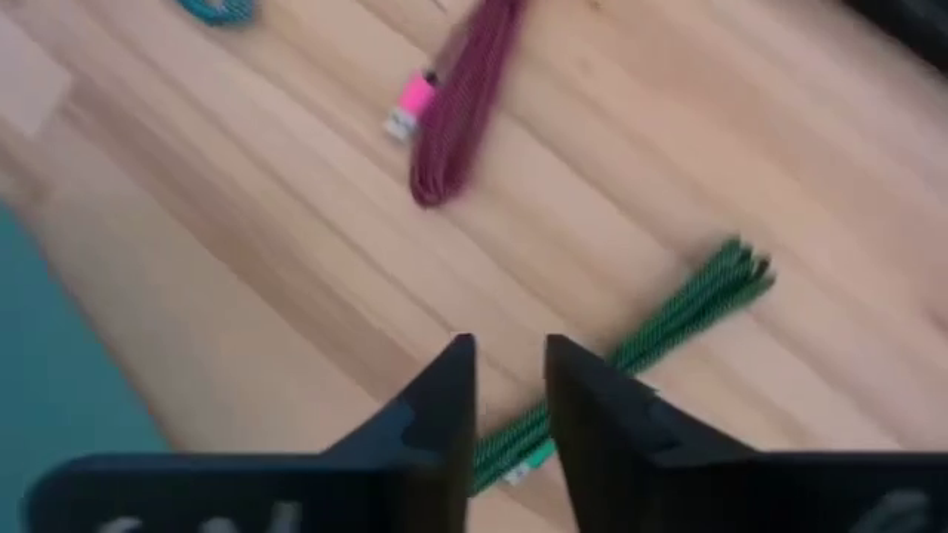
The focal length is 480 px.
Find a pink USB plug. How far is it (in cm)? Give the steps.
Location: (419, 89)
Edges: (394, 137), (429, 72)
Span in pixels = √((429 - 394)² + (137 - 72)²) = 74 px
Physical span ≈ 3.5 cm
Distance from the camera = focal length · physical span / span in pixels = 480 · 3.5 / 74 = 22.7 cm
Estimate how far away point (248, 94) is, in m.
0.239
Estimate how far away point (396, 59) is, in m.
0.233
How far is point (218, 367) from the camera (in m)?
0.239
